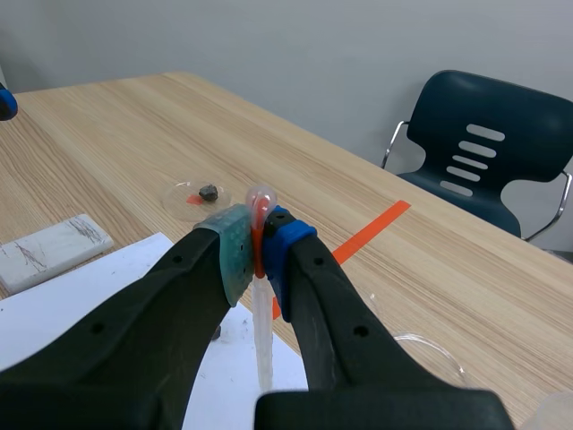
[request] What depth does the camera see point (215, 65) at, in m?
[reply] 1.140 metres
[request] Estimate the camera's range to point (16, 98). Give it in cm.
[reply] 62.8 centimetres
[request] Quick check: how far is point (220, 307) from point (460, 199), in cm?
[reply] 121.0 centimetres
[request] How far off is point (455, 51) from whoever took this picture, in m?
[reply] 1.052 metres
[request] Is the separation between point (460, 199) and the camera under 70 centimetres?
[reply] no
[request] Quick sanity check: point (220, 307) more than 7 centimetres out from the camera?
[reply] yes
